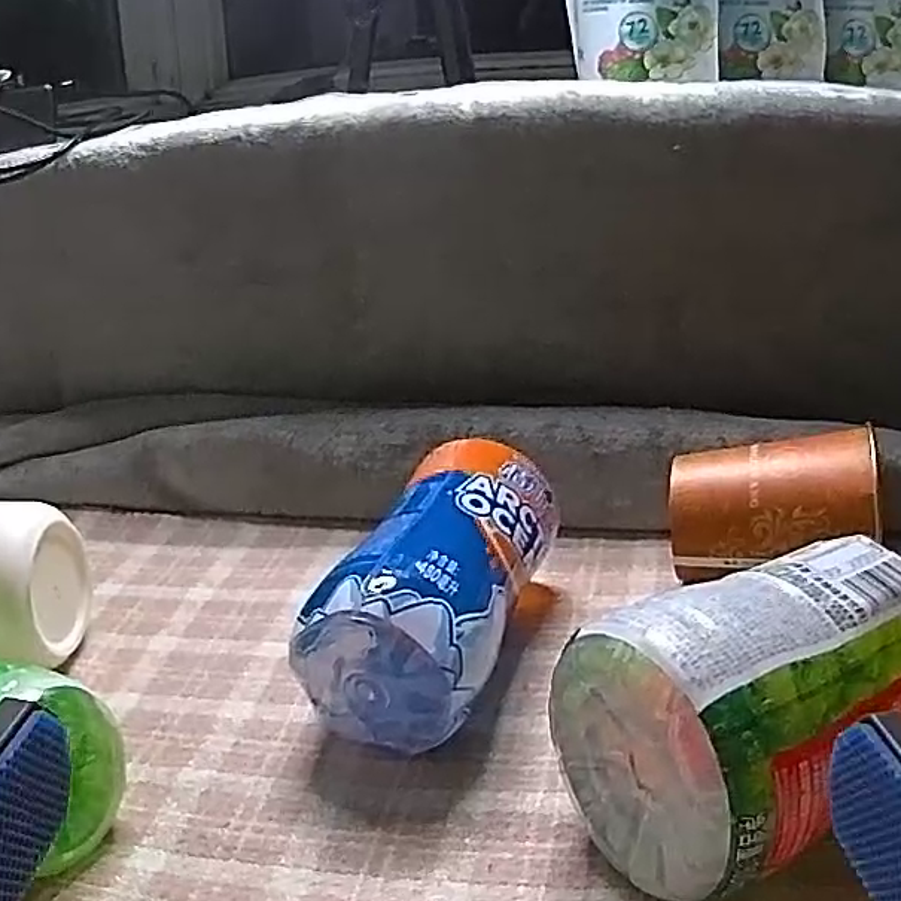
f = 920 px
Prompt: To put the grey blanket-covered ledge at (468, 258) at the blue-label bottle at (434, 615), which way in the frame must it move? Answer with up or down.
Response: down

Prompt: Robot gripper fingers open to 86 mm: is the blue-label bottle at (434, 615) too wide to fit between them?
Response: no

Prompt: To reach the blue-label bottle at (434, 615), which is stationary, would the grey blanket-covered ledge at (468, 258) move closer to the camera or farther from the camera?
Response: closer

